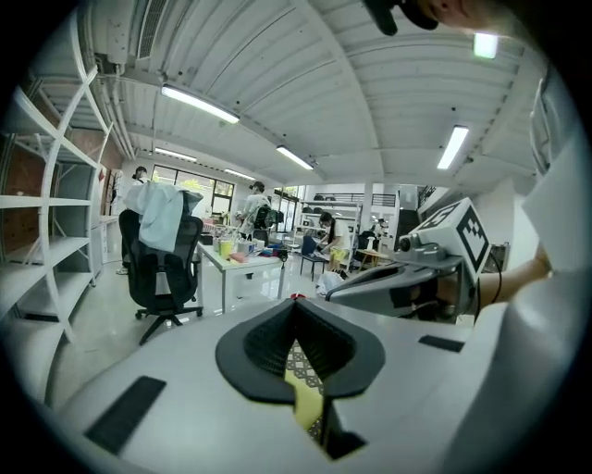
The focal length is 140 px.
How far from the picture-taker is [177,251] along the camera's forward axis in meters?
0.760

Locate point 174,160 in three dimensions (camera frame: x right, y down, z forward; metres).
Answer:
(-4.050, -2.436, 3.506)

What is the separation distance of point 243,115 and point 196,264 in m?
2.553

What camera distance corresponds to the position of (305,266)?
349.8 centimetres

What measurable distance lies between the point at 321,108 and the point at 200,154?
3.339 m

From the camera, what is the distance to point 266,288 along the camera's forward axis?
2.059 m

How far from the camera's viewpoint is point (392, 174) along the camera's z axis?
3274 mm

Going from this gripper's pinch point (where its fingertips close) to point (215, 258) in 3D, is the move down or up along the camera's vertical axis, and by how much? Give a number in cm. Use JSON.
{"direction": "down", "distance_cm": 10.6}

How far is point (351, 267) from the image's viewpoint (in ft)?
11.854

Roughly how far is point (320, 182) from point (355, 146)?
2.009 meters

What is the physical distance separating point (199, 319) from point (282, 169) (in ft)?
14.727

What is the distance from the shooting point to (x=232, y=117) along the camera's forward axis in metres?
1.590

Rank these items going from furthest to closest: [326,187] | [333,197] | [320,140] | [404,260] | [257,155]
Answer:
[326,187] → [333,197] → [257,155] → [320,140] → [404,260]

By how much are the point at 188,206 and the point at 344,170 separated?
13.561ft

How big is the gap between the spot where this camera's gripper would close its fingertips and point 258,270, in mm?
851

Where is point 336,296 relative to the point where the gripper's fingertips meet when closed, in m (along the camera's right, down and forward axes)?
(0.034, 0.010, 0.018)

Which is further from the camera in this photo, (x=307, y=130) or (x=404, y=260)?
(x=307, y=130)

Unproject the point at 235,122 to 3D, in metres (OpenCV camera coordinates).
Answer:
(-0.912, -1.703, 1.723)

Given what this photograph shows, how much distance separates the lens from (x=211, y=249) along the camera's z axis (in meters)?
0.958

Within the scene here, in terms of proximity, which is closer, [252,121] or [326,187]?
[252,121]

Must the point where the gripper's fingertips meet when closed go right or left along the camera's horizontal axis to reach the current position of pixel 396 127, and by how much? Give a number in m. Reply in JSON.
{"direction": "right", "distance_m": 1.675}

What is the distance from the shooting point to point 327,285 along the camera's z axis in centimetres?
141.9

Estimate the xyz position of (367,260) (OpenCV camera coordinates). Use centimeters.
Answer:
(156.8, 59.8, 275.1)

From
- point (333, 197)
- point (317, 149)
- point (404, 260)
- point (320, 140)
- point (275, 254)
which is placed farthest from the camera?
point (333, 197)

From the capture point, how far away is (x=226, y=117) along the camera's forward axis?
1.576m

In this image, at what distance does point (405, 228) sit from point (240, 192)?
680.5 centimetres

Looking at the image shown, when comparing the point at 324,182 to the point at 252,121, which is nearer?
the point at 252,121
